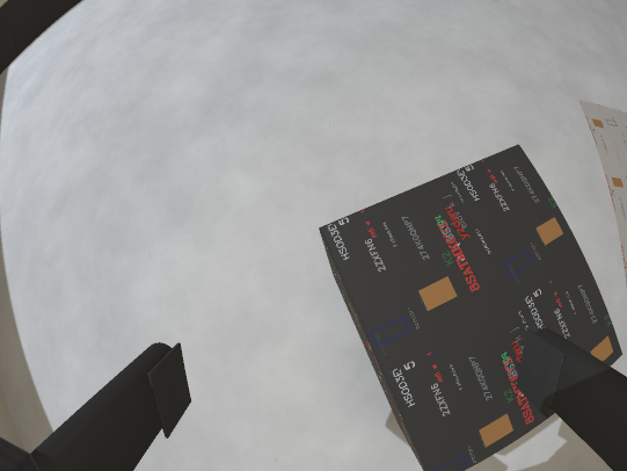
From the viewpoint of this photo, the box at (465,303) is 10.0 cm away.
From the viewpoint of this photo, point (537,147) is 21.0 cm away.
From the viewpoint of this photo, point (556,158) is 20.6 cm away.
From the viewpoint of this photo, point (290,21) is 28.2 cm away.
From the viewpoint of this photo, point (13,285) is 23.0 cm away.
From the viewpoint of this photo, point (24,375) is 20.0 cm away.
